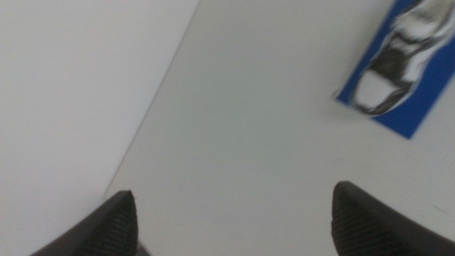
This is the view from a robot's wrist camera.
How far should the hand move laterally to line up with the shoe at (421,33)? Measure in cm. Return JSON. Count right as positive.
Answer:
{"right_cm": 18.5}
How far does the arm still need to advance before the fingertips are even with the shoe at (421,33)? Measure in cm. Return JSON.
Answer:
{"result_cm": 22.6}
